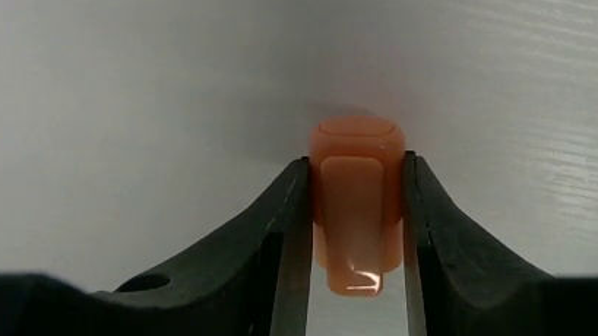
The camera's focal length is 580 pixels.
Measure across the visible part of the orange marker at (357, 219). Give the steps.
Physical size ~ 4.7 cm
Endpoints: (357, 117), (357, 295)
Apparent size = 295 - 117 = 178 px
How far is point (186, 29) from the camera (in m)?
0.15
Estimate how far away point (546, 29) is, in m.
0.14
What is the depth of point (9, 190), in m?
0.17
